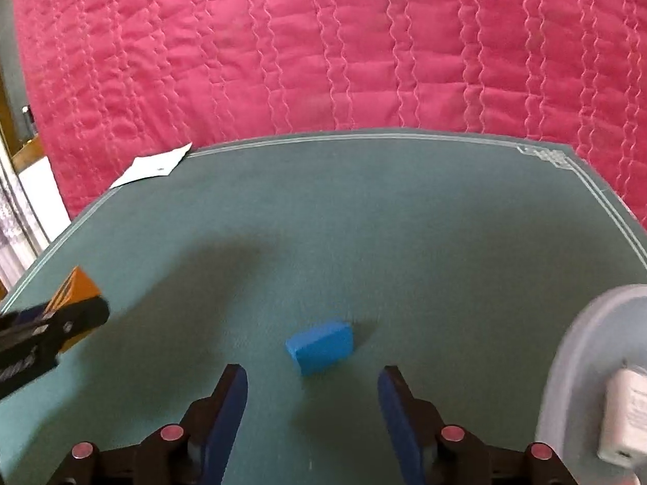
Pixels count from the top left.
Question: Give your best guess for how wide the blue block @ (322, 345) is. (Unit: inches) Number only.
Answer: 1.2

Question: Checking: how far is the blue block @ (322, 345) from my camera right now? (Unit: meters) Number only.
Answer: 0.153

